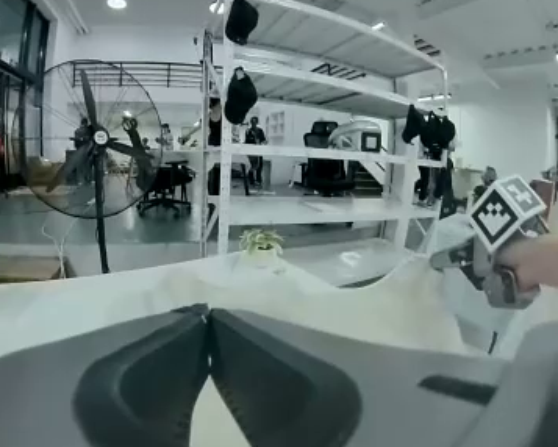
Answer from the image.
> what depth is the point at x=325, y=185 at
A rough figure will do.
The depth of the point at x=325, y=185 is 9 ft.
> Say which is more distant from the camera: the point at x=293, y=208 or the point at x=38, y=49.
Comparing the point at x=38, y=49 and the point at x=293, y=208, the more distant object is the point at x=38, y=49.
> Is the point at x=55, y=232 less than 2.4 ft out from the lens?
nope
> The point at x=225, y=236 vs the point at x=10, y=80, which is nearer the lens?
Comparing the point at x=225, y=236 and the point at x=10, y=80, the smaller distance from the camera belongs to the point at x=225, y=236.
